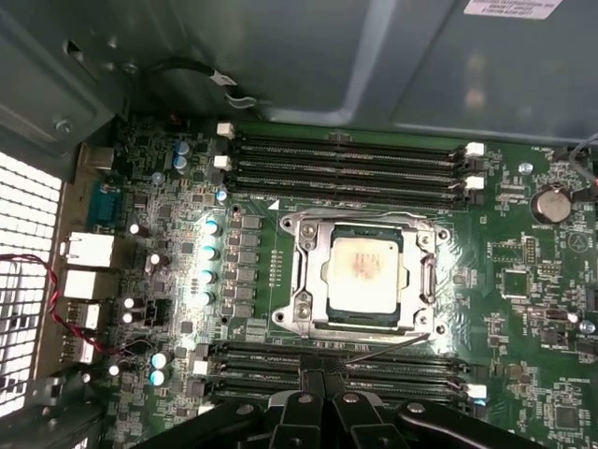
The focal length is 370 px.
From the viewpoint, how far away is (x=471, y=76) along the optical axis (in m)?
0.171

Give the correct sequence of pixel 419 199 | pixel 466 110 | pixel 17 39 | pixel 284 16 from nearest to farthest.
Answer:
pixel 17 39, pixel 284 16, pixel 466 110, pixel 419 199

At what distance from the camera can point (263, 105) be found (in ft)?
0.723

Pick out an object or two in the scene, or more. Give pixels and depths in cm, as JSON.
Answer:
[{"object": "silvery square-framed socket", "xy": [366, 273], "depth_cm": 21.2}]

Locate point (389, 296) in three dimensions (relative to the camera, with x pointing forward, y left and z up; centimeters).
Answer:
(21.1, -5.1, -3.8)

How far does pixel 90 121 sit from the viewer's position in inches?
6.75

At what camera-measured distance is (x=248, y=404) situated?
0.351ft

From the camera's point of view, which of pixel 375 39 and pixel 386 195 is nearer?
pixel 375 39

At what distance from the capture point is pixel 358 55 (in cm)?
16.8

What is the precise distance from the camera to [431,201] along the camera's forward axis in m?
0.224

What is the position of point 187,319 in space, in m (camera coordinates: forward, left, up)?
(0.215, 0.065, -0.052)

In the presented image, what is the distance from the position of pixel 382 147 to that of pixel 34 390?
0.227 metres

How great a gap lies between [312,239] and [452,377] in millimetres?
111

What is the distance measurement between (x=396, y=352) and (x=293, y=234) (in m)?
0.091

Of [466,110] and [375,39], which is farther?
[466,110]

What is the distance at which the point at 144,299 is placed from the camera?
21.6cm

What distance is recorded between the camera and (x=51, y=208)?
181mm

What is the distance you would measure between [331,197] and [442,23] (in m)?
0.110
